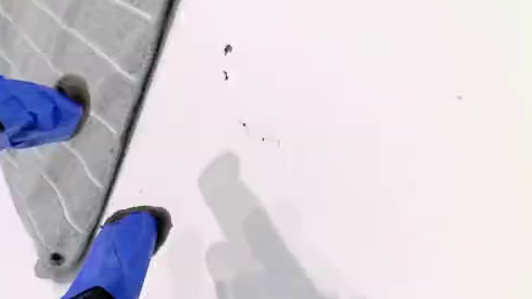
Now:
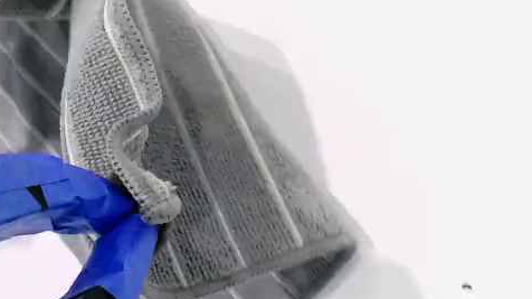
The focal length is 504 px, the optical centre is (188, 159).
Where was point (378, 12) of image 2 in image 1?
out of view
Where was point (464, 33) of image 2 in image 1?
out of view
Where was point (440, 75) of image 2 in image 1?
out of view
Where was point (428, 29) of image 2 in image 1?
out of view
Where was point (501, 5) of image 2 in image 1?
out of view
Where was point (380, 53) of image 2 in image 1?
out of view
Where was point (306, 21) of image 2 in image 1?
out of view
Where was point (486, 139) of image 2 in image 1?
out of view
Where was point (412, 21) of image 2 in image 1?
out of view
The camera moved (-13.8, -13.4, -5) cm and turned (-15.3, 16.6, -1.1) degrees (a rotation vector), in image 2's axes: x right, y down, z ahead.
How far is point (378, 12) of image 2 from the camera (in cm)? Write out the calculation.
Same point in image 1: out of view, so can't triangulate
Depth ~ 21.5 cm
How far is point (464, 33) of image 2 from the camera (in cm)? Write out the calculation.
Same point in image 1: out of view, so can't triangulate
Depth ~ 19.6 cm
